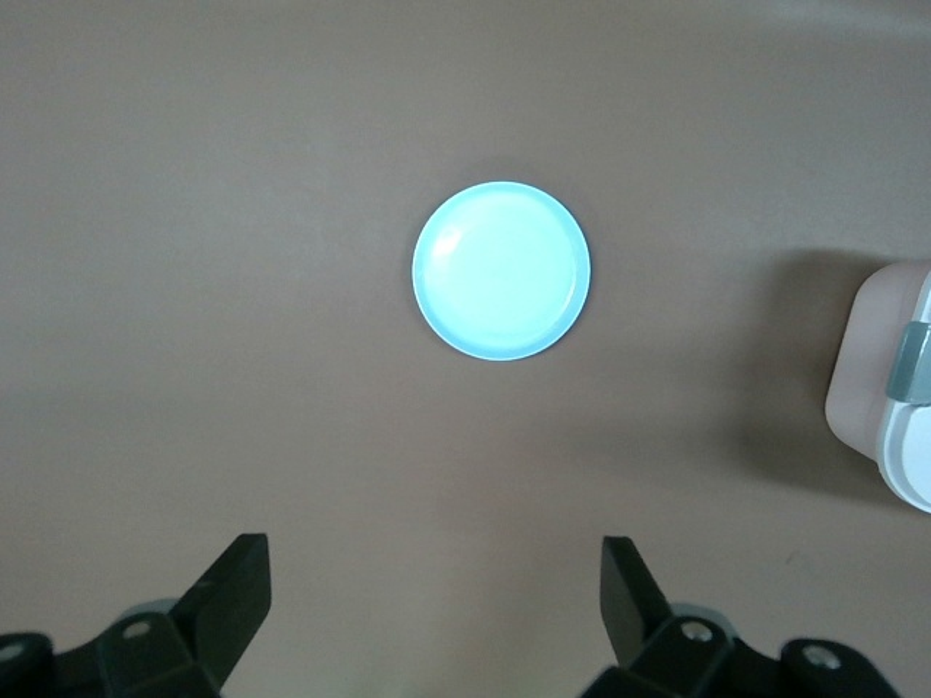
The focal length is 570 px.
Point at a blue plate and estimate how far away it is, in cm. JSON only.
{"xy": [502, 268], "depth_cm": 60.1}
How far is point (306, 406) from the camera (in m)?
0.643
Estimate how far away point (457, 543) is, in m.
0.653
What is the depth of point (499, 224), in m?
0.594
